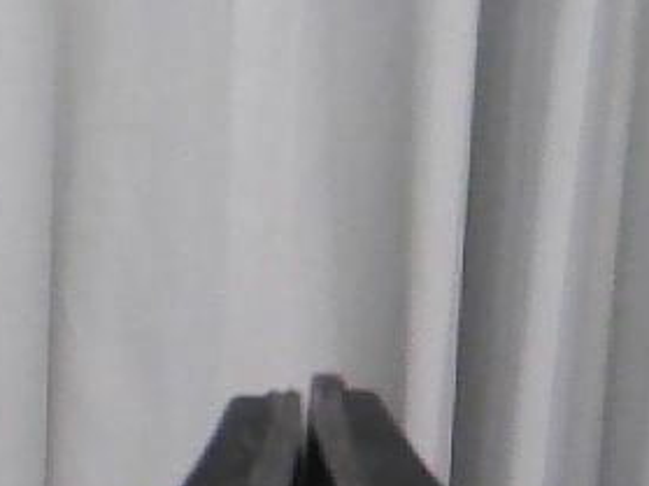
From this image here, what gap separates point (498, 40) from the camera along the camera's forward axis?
70.1 centimetres

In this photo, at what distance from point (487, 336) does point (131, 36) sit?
0.944ft

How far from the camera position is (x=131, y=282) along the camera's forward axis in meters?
0.68

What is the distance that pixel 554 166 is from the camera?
2.284ft

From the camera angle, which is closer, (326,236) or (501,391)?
(326,236)

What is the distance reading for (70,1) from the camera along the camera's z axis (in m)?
0.67

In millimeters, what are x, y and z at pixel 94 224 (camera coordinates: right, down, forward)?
(-137, -11, 678)

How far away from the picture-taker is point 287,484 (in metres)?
0.10

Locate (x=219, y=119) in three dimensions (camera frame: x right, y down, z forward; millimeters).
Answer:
(-63, -74, 684)

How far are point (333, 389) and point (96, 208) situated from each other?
0.57m

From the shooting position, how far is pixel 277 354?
673mm

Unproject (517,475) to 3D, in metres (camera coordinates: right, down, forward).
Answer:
(0.118, 0.142, 0.710)

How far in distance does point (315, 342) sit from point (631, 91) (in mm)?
253

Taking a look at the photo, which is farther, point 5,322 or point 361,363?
point 361,363

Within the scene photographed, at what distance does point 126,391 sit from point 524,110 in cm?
29.8

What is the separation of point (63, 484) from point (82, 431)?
3.4 cm

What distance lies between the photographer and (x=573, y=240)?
2.271 ft

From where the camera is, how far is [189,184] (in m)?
0.68

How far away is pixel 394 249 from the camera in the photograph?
70.1 centimetres

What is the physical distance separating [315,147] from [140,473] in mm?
222
